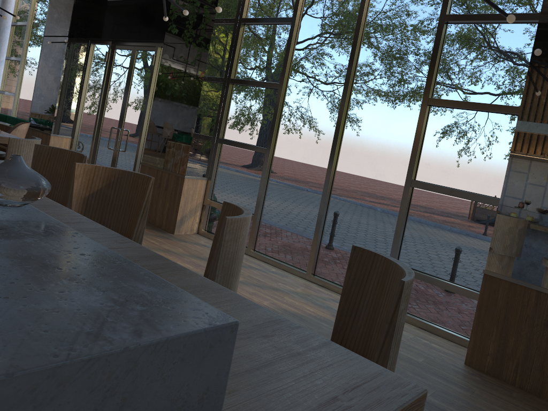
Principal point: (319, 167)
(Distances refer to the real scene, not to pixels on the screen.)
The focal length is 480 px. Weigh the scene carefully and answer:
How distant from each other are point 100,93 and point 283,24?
436 cm

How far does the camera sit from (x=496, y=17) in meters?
4.28

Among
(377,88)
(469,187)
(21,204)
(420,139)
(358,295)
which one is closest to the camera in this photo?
(21,204)

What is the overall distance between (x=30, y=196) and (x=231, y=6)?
5.66 metres

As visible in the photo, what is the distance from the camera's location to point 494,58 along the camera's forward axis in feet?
14.2

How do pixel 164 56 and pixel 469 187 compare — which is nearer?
pixel 469 187

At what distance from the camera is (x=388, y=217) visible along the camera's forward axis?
482cm

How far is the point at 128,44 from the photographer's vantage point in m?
7.99

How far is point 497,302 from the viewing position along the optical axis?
3.69m

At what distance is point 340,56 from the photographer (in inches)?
211

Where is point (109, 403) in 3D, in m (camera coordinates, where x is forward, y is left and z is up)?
(0.54, 0.24, -0.27)

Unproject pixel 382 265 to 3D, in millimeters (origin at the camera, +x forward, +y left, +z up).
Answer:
(1777, -238, -367)

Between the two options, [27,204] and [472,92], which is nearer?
[27,204]

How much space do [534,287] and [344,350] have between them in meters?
2.99

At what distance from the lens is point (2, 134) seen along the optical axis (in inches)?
164

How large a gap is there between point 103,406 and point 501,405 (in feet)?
11.0

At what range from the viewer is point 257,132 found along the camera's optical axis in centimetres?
605

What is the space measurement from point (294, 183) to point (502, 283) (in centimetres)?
267

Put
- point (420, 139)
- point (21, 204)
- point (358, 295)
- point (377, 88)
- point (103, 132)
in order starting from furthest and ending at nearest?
point (103, 132), point (377, 88), point (420, 139), point (358, 295), point (21, 204)

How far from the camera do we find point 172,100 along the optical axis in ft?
21.2

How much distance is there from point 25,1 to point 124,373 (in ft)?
42.4

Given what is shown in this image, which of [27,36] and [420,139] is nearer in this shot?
[420,139]

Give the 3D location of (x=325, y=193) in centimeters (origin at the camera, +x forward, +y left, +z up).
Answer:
(525, -7, -29)
